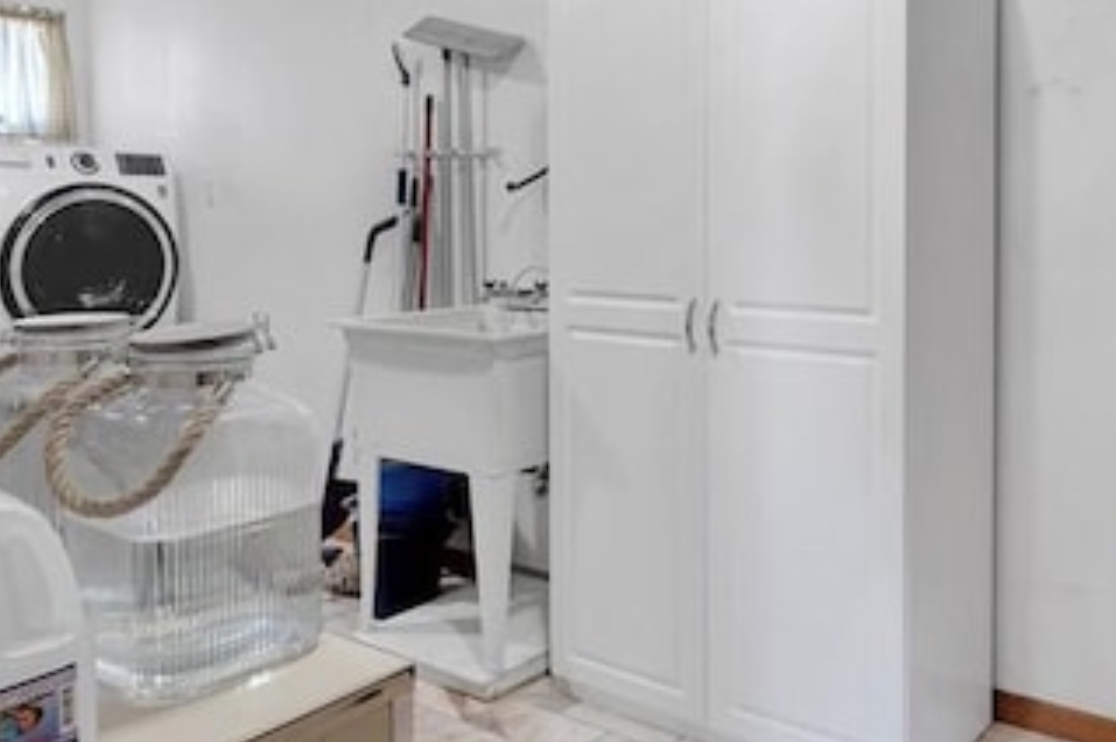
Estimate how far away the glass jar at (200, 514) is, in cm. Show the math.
Endpoints: (180, 327), (180, 703)
Real span ~ 35.6 cm
Apparent span = 703 - 327 = 376 px
Focal length ~ 1070 px
Distance from the camera = focal length * real span / apparent span = 1070 * 35.6 / 376 = 101.3 cm
